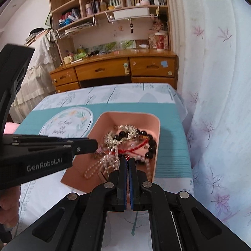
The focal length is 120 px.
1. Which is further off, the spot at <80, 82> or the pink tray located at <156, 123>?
The spot at <80, 82>.
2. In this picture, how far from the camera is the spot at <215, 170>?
~0.242 metres.
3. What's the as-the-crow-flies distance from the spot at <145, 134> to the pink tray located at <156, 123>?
~0.033 metres.
